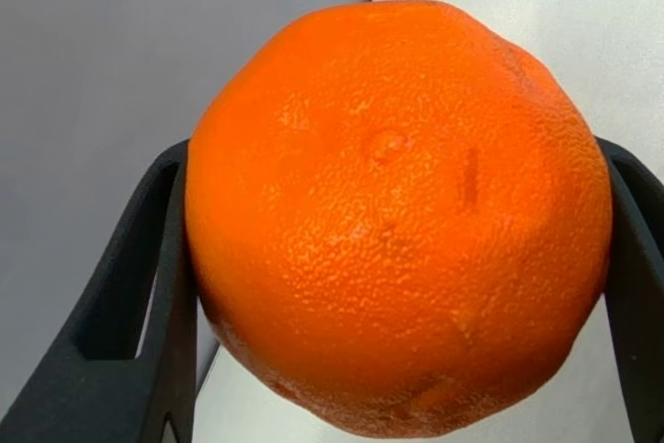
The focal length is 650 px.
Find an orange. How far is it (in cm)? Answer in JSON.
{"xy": [401, 194], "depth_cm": 7.8}
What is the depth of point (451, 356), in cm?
7.9
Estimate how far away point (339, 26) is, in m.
0.095
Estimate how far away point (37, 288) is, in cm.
18.9
